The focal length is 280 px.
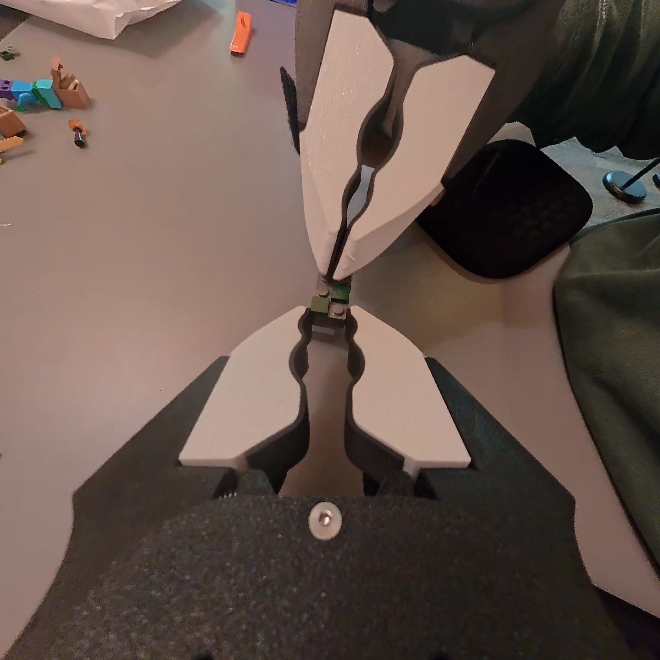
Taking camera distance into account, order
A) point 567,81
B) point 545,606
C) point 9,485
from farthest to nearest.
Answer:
point 567,81, point 9,485, point 545,606

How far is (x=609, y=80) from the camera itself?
0.687 ft

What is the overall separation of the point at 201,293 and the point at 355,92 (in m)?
0.15

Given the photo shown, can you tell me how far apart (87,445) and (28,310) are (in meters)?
0.10

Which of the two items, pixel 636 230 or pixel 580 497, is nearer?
pixel 580 497

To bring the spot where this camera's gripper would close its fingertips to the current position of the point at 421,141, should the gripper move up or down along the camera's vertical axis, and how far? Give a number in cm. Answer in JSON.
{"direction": "up", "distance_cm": 6.2}

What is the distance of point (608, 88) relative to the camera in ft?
0.70

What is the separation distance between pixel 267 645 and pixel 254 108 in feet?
1.21

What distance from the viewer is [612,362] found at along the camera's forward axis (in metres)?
0.18

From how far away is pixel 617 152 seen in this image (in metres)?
1.80

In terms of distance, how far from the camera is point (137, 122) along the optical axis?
25.0cm

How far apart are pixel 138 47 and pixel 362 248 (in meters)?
0.39

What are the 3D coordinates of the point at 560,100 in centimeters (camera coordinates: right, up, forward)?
(18.2, 18.1, 21.9)

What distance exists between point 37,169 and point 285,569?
0.32m

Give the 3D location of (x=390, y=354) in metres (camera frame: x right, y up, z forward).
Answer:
(0.021, -0.008, 0.096)

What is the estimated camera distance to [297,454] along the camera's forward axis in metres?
0.08

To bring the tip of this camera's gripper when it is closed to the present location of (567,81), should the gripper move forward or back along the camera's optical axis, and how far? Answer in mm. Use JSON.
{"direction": "forward", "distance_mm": 64}

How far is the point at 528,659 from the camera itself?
36 millimetres

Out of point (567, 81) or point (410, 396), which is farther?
point (567, 81)

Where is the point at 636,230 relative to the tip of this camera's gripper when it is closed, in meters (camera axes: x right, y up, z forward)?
(0.265, 0.076, 0.094)

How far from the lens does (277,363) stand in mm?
90

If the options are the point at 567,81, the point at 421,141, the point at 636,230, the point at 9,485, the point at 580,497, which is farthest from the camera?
the point at 636,230

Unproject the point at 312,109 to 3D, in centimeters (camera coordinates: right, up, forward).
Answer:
(-0.7, 8.4, 10.6)

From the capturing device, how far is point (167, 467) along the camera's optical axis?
0.198 feet

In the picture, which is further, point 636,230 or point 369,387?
point 636,230

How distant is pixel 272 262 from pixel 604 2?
0.915 ft

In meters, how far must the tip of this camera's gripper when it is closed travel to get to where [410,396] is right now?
0.07
